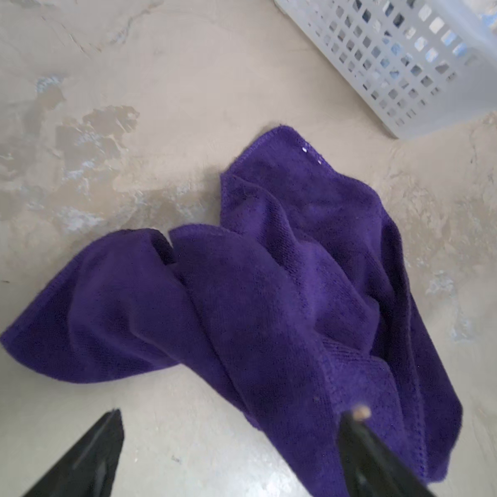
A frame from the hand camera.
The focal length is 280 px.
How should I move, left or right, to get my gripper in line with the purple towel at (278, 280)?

right

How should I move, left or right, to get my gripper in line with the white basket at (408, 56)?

right

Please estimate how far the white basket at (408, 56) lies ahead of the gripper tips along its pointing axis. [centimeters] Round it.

~17 cm

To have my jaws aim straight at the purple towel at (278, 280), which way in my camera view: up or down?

up

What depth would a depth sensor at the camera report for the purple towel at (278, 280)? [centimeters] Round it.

~13 cm

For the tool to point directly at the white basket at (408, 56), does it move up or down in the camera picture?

up

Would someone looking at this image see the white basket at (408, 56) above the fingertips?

yes

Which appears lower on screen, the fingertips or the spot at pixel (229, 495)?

the spot at pixel (229, 495)

